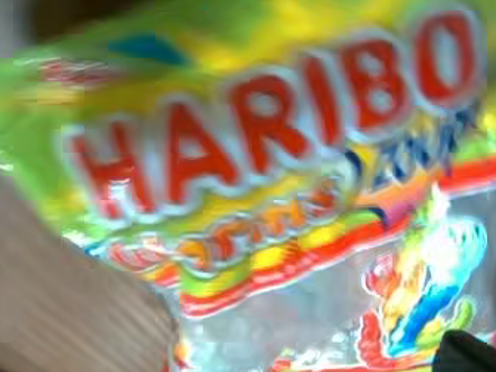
the packet relative to the jaws, all three axes please
Use mm.

11 mm right; 33 mm up; 33 mm forward

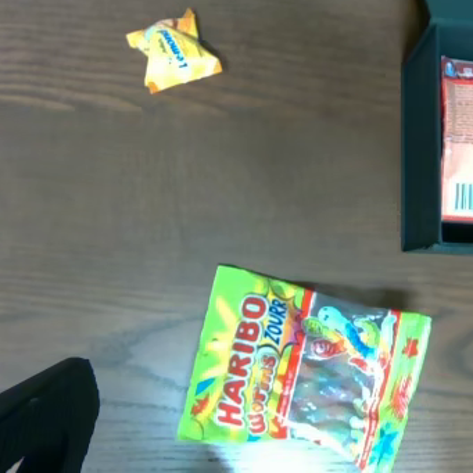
the small yellow packet at (181, 63) relative to the jaws, all three axes please
Use mm.

102 mm left; 27 mm up; 330 mm forward

